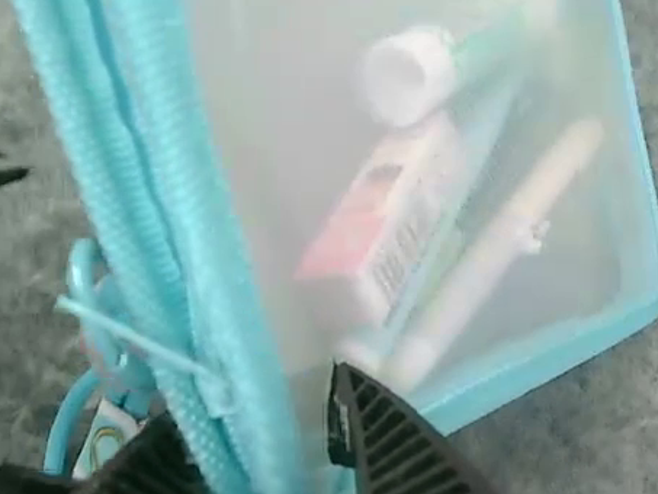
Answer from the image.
### Tell me how far into the scene the surface at (596, 64) sits, measured from the camera. A rough figure will do.
26 cm

### Roughly how far is the surface at (596, 64) from the surface at (169, 29) in the actual scene? A rough figure will do.
21 cm

### Which is at less depth: the surface at (169, 29) or the surface at (552, 368)?
the surface at (169, 29)

### For this image, determine the depth of the surface at (25, 321). A rough figure will do.
19 cm

### The surface at (45, 295) — depth? A rough figure will do.
19 cm

### How far is the surface at (568, 474) from me, looking through this camera? A rough figure will do.
21 cm

